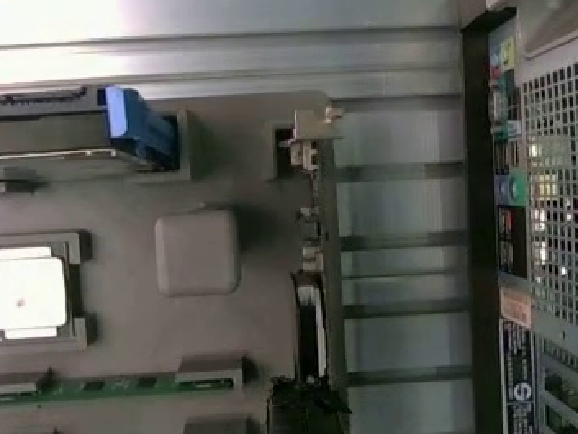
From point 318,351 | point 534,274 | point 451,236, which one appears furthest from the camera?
point 451,236

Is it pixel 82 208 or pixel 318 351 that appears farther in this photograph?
pixel 82 208

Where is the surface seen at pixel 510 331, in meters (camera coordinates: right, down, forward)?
(0.124, 0.064, 0.365)

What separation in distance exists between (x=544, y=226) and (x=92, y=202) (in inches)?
9.33

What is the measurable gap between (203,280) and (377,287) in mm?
175

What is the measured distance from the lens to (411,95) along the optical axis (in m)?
0.375

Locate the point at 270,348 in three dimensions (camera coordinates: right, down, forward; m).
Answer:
(-0.010, 0.075, 0.371)

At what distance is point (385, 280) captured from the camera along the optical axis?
38.0 centimetres

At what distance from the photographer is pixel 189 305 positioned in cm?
36.7

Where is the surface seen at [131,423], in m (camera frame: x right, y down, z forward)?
(-0.090, 0.118, 0.367)

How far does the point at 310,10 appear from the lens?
36.9cm

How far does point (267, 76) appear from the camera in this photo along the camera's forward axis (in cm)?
37.0

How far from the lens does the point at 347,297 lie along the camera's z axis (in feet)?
1.245

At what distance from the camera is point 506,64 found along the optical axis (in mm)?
335

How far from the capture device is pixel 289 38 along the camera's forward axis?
36.9 centimetres

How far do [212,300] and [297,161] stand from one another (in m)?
0.107

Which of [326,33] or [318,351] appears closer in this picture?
[318,351]

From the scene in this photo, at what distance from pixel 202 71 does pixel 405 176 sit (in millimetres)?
132

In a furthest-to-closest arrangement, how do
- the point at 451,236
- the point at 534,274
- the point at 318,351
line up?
the point at 451,236
the point at 534,274
the point at 318,351

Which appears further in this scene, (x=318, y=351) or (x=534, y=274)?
(x=534, y=274)

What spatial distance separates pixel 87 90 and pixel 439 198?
0.749 ft

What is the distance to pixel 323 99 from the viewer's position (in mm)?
366

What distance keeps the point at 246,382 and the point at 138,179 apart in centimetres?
13.2
